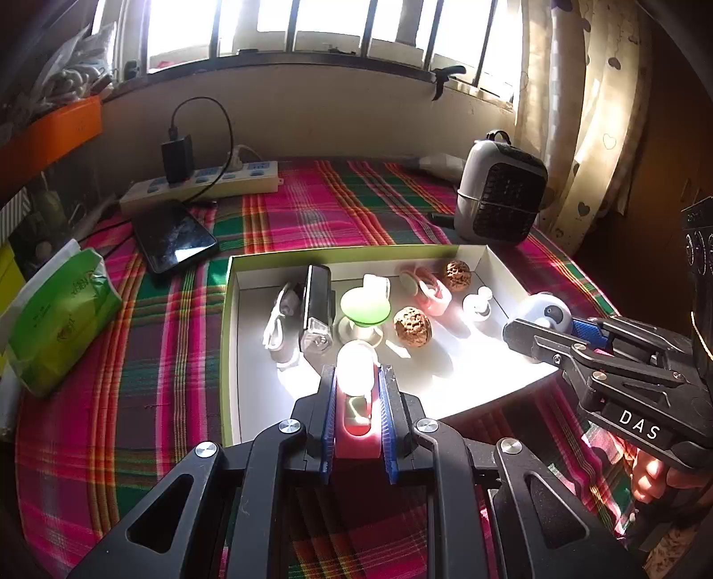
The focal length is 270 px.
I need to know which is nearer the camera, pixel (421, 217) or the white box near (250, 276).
the white box near (250, 276)
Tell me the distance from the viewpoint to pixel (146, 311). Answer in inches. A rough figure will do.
7 inches
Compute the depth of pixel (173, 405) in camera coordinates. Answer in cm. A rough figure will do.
14 centimeters
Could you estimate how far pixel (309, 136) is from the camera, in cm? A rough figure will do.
45 centimeters
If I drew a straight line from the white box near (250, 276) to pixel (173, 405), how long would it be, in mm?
117 millimeters
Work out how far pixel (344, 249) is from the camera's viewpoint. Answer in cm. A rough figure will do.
22 centimeters
